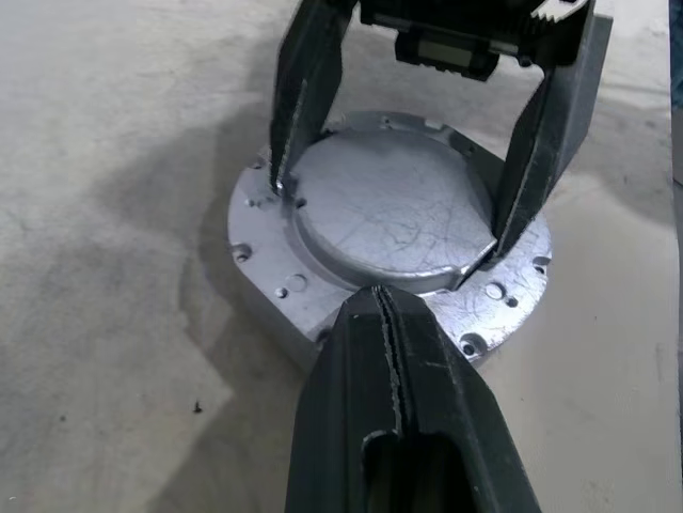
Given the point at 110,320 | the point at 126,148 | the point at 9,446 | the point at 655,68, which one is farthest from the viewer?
the point at 655,68

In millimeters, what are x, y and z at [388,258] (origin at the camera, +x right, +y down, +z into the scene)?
(11, 0, 103)

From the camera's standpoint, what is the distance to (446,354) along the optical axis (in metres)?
0.068

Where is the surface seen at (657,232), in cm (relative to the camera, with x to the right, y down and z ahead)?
(13.1, -1.1, 17.1)

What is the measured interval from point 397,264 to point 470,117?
13.6 cm

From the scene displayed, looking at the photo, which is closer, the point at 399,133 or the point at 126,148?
the point at 399,133

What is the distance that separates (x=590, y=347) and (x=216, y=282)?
4.88 inches

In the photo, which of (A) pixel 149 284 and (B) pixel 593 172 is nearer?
(A) pixel 149 284

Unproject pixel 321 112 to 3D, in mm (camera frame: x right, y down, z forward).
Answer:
(-6, -46, 131)

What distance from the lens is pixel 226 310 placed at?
0.134 metres

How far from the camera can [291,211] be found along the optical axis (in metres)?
0.117

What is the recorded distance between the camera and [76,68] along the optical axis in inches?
7.92

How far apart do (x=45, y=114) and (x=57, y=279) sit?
9.2cm

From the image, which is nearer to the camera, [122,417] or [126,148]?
[122,417]

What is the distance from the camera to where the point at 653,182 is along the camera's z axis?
0.192m

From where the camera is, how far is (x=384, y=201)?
11.5 centimetres

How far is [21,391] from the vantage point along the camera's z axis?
113mm

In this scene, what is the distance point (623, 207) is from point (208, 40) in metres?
0.224

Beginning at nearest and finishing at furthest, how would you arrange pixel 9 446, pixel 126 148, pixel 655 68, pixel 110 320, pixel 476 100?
1. pixel 9 446
2. pixel 110 320
3. pixel 126 148
4. pixel 476 100
5. pixel 655 68

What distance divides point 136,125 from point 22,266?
7.7 centimetres

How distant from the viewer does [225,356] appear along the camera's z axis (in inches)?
4.89

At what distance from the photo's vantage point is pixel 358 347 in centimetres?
6.8
